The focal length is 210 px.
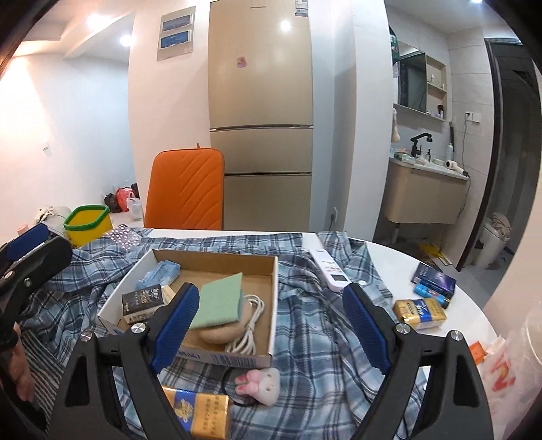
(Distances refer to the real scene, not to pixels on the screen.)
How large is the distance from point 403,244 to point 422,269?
1.681 meters

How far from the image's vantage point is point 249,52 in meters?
0.740

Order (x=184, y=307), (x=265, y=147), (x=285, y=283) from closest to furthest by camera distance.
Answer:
(x=184, y=307) < (x=285, y=283) < (x=265, y=147)

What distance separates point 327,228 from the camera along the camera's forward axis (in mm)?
1638

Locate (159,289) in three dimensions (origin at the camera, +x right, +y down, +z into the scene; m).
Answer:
(-0.155, 0.085, 0.250)

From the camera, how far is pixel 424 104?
1185 mm

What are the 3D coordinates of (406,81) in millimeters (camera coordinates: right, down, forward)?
(1111, -1205, 1109)

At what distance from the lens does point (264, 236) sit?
477 millimetres

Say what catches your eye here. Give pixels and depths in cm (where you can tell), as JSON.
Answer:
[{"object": "white remote", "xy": [330, 269], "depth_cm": 32.7}, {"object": "green sponge", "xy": [219, 301], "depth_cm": 25.4}, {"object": "blue plaid shirt", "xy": [305, 322], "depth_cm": 25.4}, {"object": "dark carton", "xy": [142, 298], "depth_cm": 22.9}, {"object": "blue tissue pack", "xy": [159, 272], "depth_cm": 31.0}, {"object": "gold carton", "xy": [200, 410]}]

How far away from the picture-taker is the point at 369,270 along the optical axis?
343 millimetres

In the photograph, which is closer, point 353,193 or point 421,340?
point 421,340

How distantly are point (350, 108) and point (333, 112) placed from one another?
348mm

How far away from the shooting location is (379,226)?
165.4 centimetres

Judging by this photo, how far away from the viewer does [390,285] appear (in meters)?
0.324

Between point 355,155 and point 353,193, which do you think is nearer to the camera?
point 355,155

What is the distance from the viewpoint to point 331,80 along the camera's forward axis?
47.53 inches

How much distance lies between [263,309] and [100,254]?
36.3 centimetres

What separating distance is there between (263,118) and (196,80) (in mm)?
824
